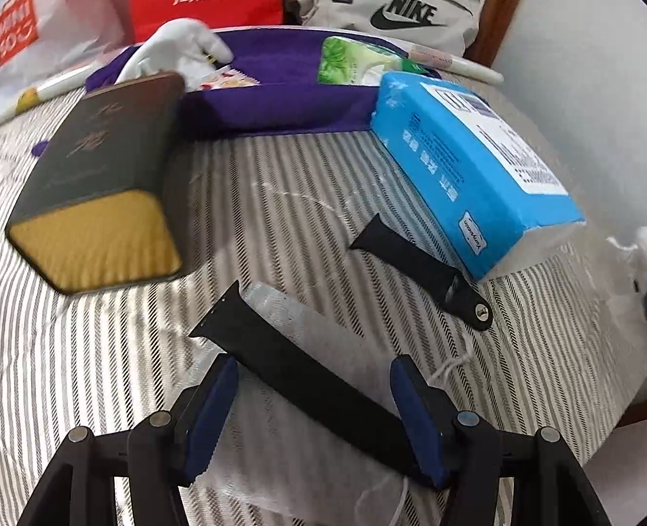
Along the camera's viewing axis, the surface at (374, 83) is 23 cm out.
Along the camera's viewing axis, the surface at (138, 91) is 12 cm out.
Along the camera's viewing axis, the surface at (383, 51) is 22 cm out.
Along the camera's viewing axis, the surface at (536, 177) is 14 cm out.
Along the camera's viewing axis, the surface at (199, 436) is 7 cm out.
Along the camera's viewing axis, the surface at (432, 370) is 13 cm out.
